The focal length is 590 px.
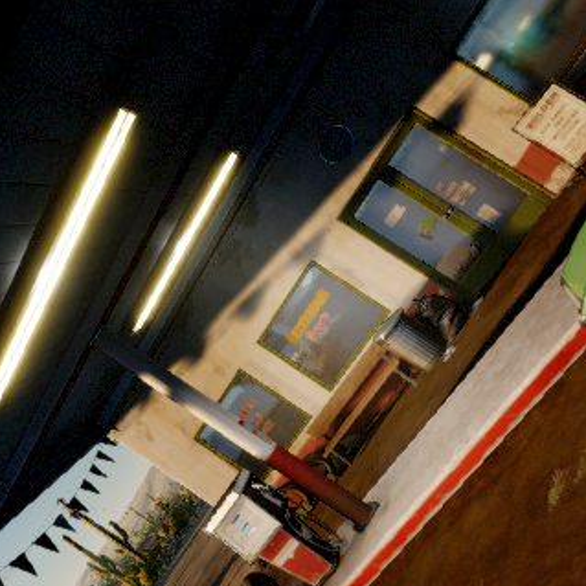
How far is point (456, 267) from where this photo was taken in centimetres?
1007

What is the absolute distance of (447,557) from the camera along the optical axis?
5.07 metres

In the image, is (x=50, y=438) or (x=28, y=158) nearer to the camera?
(x=28, y=158)

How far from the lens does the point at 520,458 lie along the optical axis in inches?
203

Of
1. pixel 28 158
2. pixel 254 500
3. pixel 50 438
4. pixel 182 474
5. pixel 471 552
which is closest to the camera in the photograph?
pixel 28 158

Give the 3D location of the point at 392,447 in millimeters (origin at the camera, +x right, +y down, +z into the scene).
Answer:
(1413, 2292, 8634)

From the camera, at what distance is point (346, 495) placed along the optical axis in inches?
268

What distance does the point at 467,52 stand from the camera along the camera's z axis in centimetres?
963

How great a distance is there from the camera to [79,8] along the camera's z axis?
3.58 meters

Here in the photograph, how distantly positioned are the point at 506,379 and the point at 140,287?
4899 millimetres

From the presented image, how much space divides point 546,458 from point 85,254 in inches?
177

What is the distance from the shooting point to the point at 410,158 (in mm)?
9937

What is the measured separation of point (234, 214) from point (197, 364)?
2.79m

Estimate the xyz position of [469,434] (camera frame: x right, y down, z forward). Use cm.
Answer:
(169, 142, 590)

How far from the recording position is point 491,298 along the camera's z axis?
9.20 meters

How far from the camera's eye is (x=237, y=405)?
1074cm

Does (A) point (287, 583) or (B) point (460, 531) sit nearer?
(B) point (460, 531)

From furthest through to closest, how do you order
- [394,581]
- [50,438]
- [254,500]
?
[50,438]
[254,500]
[394,581]

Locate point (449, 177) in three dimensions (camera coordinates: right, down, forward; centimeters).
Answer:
(232, -169, 992)

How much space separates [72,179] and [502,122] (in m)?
7.16

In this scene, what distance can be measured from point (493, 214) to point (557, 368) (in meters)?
4.77

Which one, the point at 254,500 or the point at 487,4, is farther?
the point at 487,4

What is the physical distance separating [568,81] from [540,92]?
0.66m
